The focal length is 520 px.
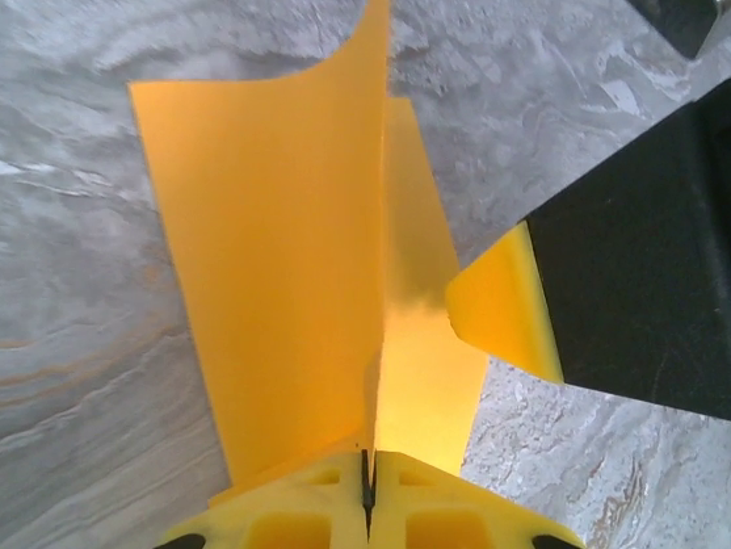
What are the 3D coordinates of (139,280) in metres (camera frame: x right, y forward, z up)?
(-0.051, 0.116, -0.001)

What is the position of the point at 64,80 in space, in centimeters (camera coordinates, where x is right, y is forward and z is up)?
(-6.9, 11.7, 4.4)

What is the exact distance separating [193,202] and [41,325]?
1.76 inches

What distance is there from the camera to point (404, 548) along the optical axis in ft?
0.196

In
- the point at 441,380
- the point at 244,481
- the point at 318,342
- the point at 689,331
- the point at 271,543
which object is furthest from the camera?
the point at 441,380

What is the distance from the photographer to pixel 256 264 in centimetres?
13.6

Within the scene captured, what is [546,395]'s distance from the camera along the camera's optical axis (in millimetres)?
188

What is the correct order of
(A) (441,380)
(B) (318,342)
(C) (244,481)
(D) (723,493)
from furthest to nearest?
(D) (723,493), (A) (441,380), (B) (318,342), (C) (244,481)

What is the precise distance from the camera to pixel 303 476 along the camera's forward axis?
7.8cm

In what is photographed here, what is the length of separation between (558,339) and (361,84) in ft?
0.359

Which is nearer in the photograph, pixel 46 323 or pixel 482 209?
pixel 46 323

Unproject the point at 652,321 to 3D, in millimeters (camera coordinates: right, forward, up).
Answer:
(52, 93, -8)

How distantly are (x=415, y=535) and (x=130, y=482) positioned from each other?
68 mm

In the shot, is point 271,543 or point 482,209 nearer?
point 271,543

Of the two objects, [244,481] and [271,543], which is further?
[244,481]

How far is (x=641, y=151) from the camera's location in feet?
0.300

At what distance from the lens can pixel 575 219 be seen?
0.324ft

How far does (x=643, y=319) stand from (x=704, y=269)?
0.043ft

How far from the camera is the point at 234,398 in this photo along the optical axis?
123mm

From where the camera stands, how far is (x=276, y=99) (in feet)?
0.499

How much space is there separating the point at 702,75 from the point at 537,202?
0.814 ft

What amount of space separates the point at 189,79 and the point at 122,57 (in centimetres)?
1.6

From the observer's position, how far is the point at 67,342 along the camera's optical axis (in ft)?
0.345
